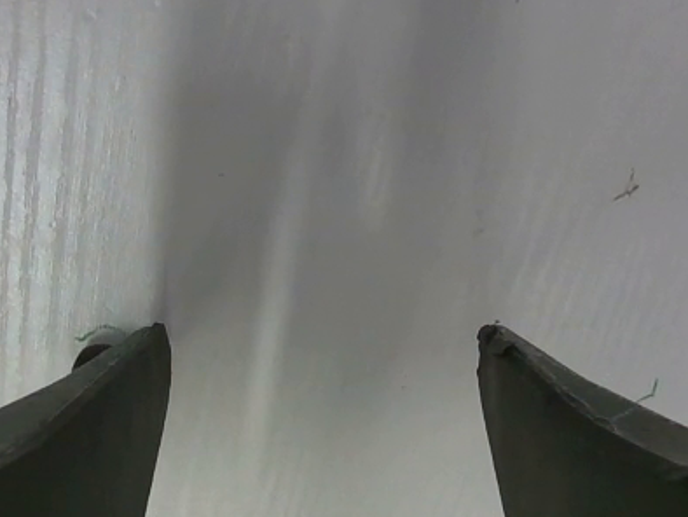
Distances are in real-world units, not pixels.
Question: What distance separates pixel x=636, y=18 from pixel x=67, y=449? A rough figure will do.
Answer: 5 inches.

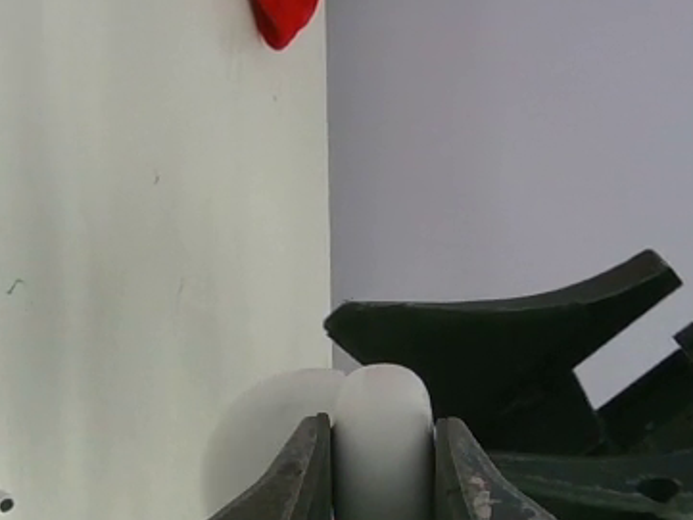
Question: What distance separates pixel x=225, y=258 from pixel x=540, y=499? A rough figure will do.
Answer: 13 inches.

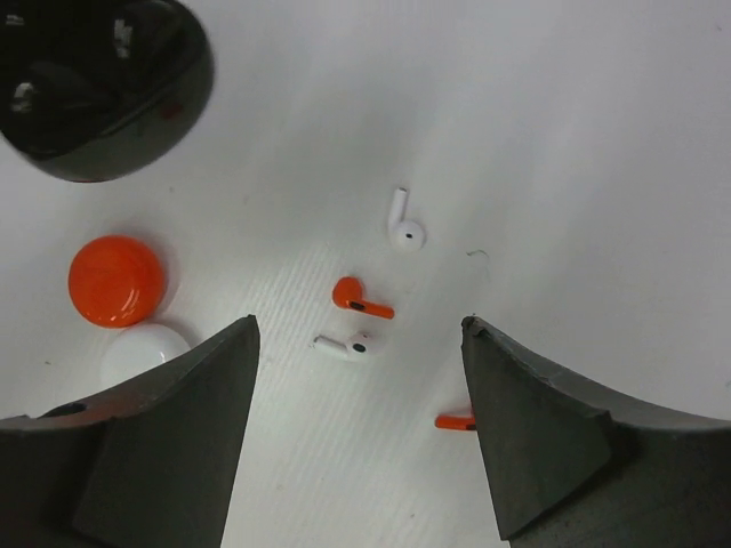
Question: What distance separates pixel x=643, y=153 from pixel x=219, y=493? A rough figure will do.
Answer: 9 inches.

